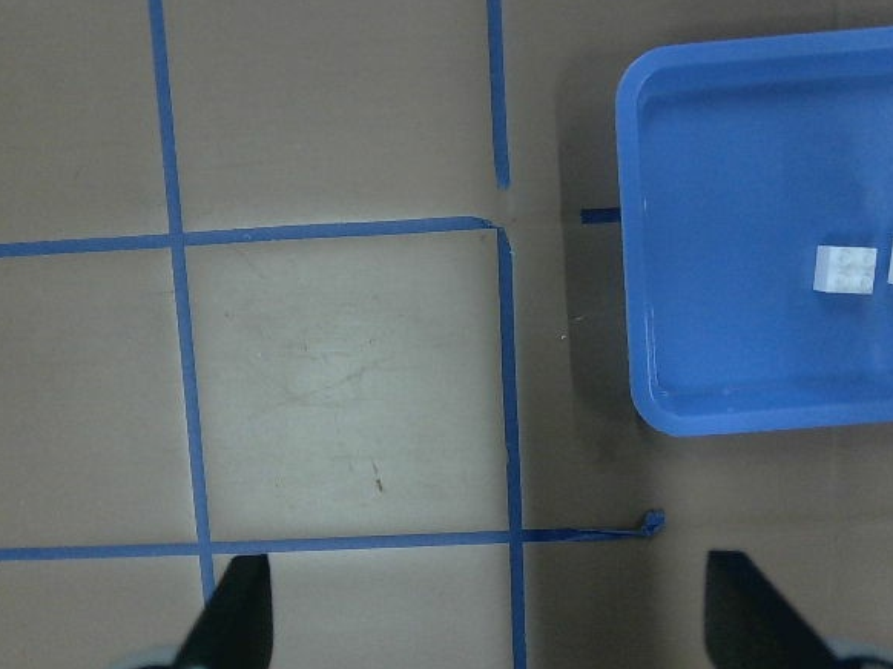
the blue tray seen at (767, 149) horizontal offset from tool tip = right by 9 in
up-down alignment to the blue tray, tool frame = up by 5 in
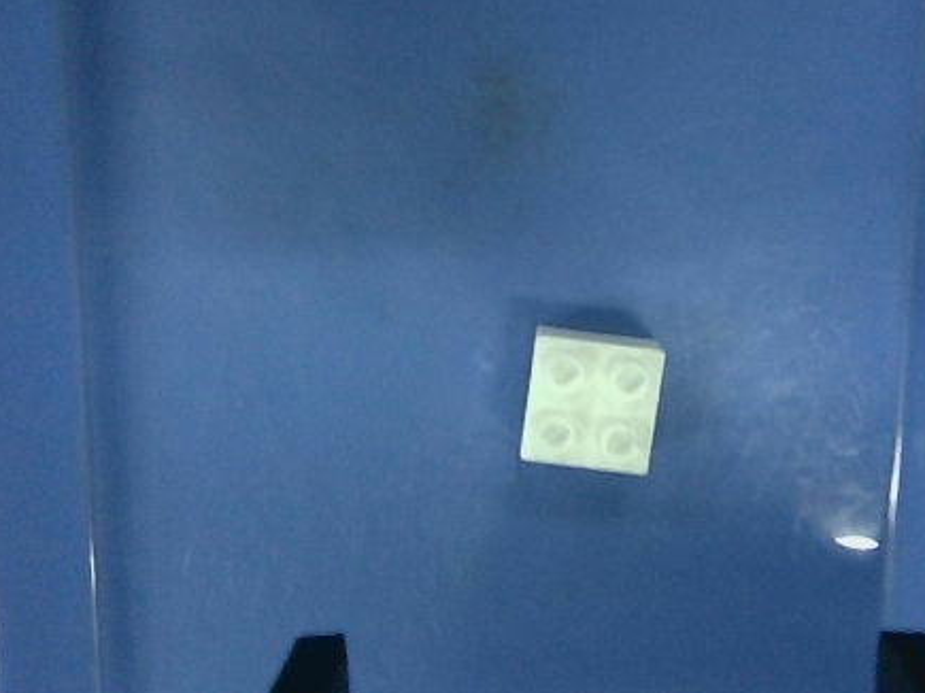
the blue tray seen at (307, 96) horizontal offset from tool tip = left by 3 in
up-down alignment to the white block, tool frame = up by 1 in
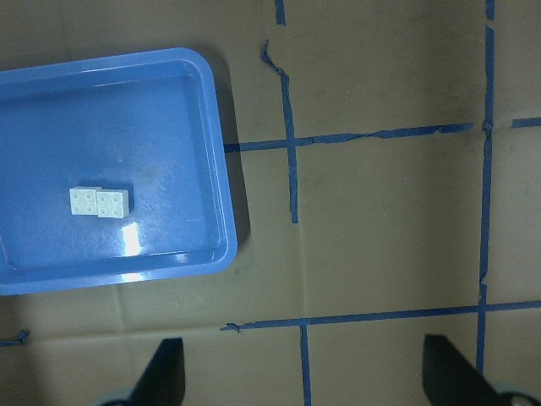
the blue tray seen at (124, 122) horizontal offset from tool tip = left by 8 in
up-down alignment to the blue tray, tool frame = up by 5 in
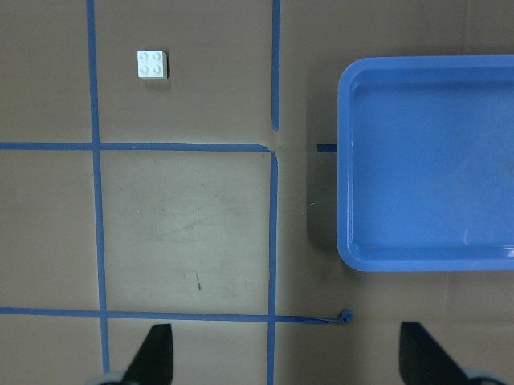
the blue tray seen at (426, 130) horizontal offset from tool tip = right by 8 in
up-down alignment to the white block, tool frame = up by 7 in
